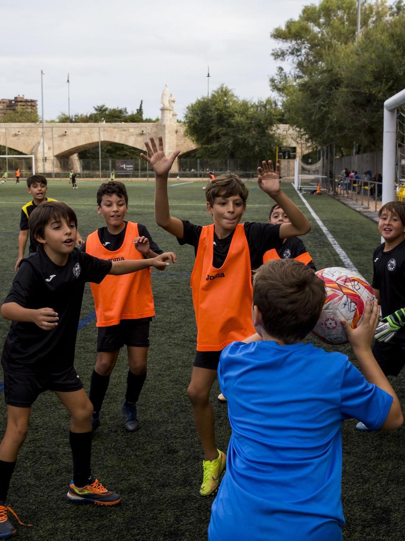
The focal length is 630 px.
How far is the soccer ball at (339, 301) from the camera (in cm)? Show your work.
Opposite edges: (342, 267), (342, 344)
True size: about 32.6 cm
Size in the image = 344 - 267 = 77 px
Distance = focal length * true size / size in the image = 630 * 32.6 / 77 = 266.7 cm
